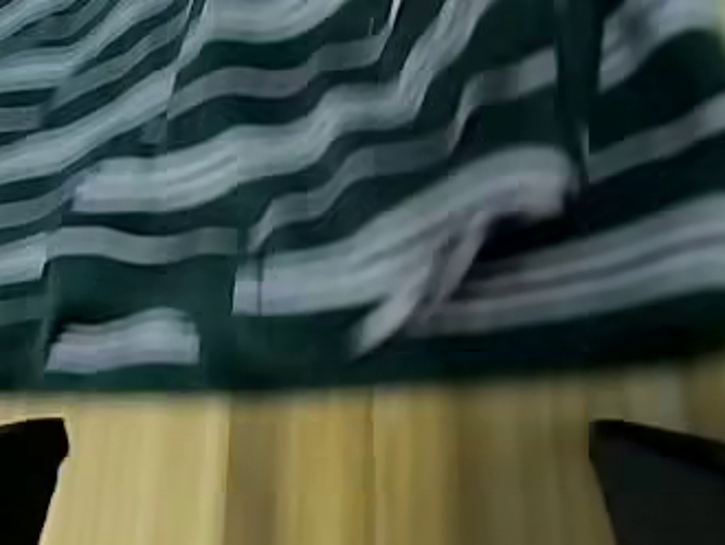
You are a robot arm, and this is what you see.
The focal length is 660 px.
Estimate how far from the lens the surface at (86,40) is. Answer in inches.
10.0 inches.
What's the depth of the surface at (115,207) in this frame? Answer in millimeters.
194 millimeters.
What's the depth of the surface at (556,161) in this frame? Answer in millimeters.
129 millimeters.
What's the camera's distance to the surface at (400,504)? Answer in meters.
0.131 meters.
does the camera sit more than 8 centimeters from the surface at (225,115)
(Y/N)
Y.
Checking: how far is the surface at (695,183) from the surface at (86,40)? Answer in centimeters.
21.9 centimeters.
